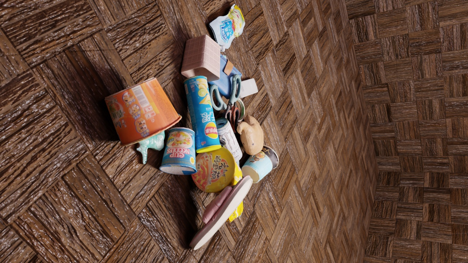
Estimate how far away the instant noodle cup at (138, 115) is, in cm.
75.3
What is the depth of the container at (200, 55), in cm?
98.8
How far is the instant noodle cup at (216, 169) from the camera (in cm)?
99.9
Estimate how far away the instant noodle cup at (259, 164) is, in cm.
123.1
